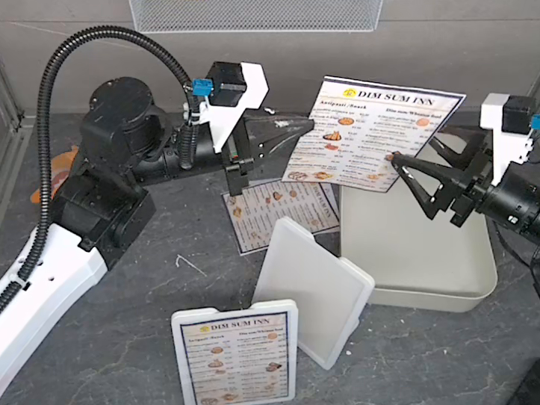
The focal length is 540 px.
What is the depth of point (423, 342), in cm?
90.2
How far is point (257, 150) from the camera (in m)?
0.547
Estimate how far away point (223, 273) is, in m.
0.980
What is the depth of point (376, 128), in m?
0.581
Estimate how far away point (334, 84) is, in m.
0.520
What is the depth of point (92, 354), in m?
0.890
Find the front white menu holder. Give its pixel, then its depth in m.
(247, 356), 0.763 m
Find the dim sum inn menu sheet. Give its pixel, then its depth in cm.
(241, 359), 76.7 cm
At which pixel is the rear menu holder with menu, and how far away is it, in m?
(331, 292), 0.752 m
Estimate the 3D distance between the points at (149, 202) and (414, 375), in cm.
58.1
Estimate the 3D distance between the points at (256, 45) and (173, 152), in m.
0.651
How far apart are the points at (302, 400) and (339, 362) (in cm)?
8.1
